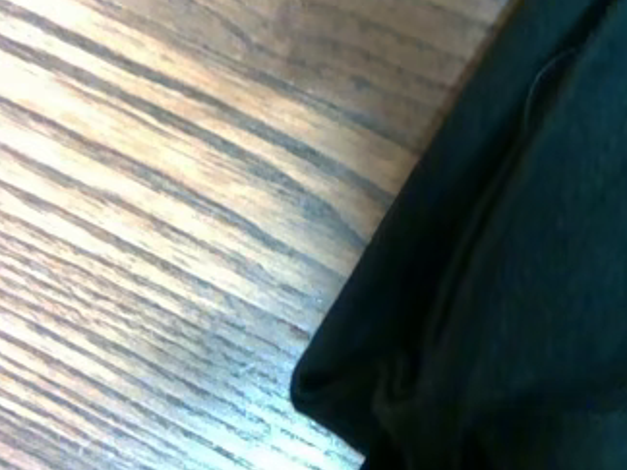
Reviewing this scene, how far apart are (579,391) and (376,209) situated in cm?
4.4

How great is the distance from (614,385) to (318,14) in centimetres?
7.4

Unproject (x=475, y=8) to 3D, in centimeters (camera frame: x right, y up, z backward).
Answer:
(2.4, 3.3, -8.9)

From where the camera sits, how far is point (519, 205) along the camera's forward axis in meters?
0.094

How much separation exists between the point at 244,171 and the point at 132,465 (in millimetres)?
56

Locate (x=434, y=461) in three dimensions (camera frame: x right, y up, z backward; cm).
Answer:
(1.5, -2.9, -7.9)

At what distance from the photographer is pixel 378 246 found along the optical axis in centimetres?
9.9

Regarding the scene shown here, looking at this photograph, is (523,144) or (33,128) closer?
(523,144)

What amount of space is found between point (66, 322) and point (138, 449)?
25mm

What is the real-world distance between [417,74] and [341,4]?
15mm

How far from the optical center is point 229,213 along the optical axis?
10.5cm

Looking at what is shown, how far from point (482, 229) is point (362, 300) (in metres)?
0.022

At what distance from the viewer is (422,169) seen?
9.5 centimetres

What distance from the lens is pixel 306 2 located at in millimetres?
96

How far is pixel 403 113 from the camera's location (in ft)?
0.311

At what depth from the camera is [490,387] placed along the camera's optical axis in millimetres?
99

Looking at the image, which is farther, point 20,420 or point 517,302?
point 20,420

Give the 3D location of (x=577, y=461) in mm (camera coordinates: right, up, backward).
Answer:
(43, -37, -97)

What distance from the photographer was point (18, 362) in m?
0.120

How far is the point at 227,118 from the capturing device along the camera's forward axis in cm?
10.3

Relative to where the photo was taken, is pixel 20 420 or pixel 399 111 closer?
pixel 399 111
